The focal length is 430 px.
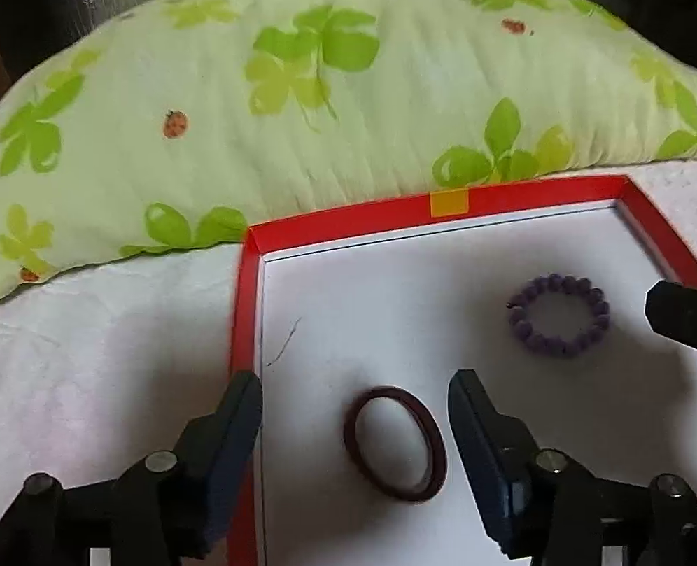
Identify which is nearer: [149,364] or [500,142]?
[149,364]

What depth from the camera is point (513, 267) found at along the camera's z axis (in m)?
0.242

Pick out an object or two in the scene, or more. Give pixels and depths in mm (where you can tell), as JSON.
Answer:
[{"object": "purple bead bracelet", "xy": [521, 330]}, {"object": "large green floral pillow", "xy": [325, 105], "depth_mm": 267}, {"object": "dark red bangle", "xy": [399, 494]}]

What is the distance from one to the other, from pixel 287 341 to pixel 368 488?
0.296 ft

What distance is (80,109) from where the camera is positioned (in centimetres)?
25.8

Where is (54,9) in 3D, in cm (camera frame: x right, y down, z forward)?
(-59.9, -54.7, 58.2)

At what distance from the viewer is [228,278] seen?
10.78 inches

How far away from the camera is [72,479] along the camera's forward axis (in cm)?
18.4

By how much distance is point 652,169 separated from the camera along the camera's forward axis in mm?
310

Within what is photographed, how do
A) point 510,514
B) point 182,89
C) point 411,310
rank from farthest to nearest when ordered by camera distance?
point 182,89
point 411,310
point 510,514

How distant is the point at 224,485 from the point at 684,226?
35.1 cm

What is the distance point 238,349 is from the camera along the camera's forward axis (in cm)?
20.5

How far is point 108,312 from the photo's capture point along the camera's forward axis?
0.265m

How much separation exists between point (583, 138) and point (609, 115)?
32 millimetres

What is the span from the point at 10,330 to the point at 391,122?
0.332m

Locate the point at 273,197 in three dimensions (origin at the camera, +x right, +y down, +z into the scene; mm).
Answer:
(-48, -55, 272)

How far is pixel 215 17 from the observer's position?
0.297m

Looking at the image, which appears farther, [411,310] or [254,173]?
[254,173]
